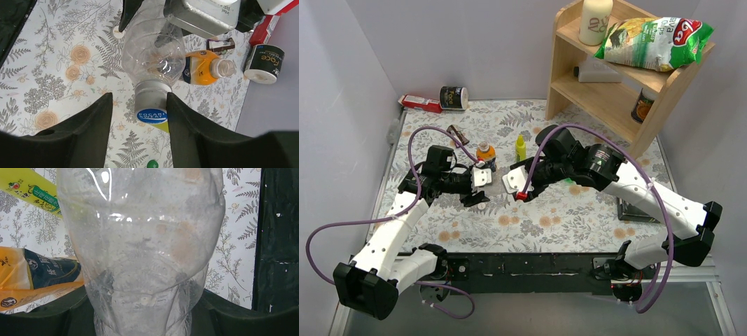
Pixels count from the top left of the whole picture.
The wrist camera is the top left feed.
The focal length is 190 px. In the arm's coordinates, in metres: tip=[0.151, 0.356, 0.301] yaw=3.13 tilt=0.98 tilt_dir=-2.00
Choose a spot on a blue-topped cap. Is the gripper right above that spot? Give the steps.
Blue-topped cap: at (150, 110)
Where the gripper would land: (139, 96)
Error right in the image ≈ 0.005 m
Error up in the image ≈ -0.009 m
Image right, in the arm's axes = (cos(yaw), sin(yaw)) = (cos(3.13), sin(3.13)) = (-1.000, 0.012)
Image up, in the arm's axes = (-sin(yaw), cos(yaw)) = (-0.012, -1.000)
Move = error right · image right + error up · image up = 0.005 · (-1.000, 0.012) + (-0.009) · (-0.012, -1.000) = (-0.005, 0.009) m
New position = tip + move = (0.151, 0.356) + (-0.005, 0.009) = (0.146, 0.365) m
Length of the move = √((-0.005)² + 0.009²) = 0.010 m
Lined up (within 0.02 m)? 0.010 < 0.02, so yes
